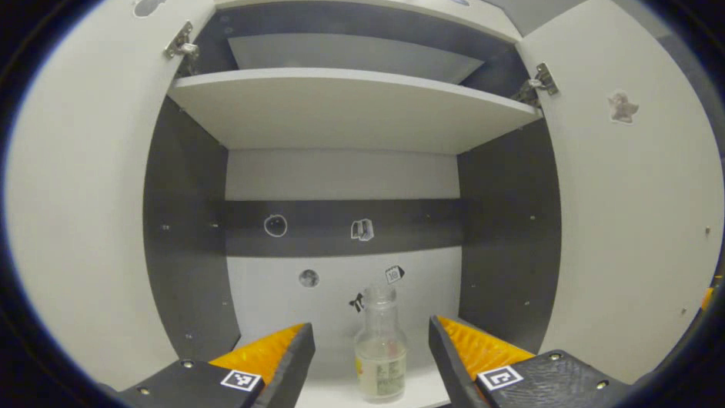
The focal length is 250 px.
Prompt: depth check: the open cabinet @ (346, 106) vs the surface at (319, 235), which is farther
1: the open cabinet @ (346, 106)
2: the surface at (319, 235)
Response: 2

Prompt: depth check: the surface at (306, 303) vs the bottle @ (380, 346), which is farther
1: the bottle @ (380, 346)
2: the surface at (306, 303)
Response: 2

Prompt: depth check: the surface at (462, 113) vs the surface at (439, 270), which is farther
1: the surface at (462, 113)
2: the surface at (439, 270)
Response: 2

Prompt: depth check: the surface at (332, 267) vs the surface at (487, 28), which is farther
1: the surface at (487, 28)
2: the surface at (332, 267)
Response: 2

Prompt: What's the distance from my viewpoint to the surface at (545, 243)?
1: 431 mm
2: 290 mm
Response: 2

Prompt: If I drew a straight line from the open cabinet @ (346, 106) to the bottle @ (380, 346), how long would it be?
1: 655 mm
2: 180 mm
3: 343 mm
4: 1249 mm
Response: 3

